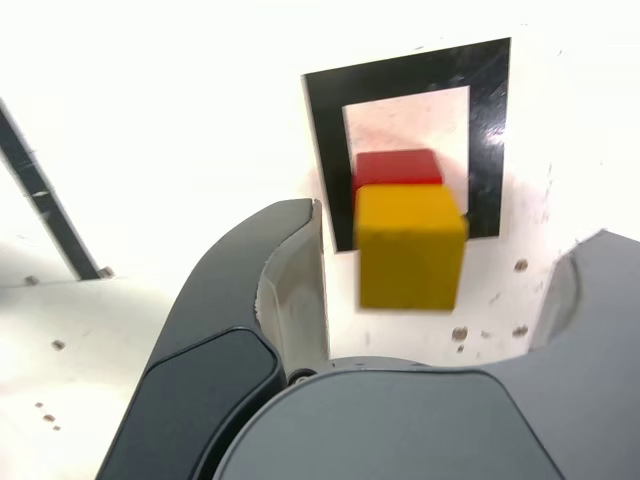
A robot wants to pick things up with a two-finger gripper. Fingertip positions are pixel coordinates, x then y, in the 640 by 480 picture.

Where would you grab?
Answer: [[334, 232], [474, 230]]

